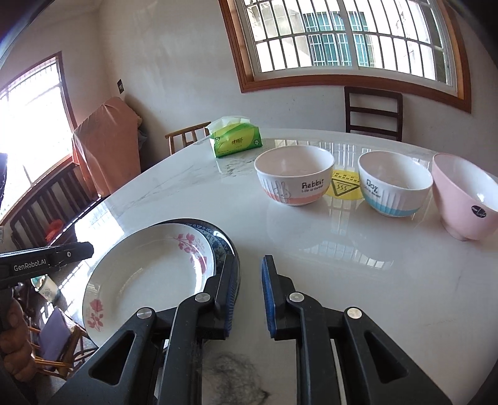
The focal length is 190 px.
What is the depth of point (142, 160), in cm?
231.5
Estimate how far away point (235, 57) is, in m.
0.95
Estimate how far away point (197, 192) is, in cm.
35.5
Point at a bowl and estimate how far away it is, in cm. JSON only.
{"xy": [294, 165], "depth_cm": 29.5}
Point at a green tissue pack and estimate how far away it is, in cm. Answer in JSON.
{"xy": [230, 134], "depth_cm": 46.4}
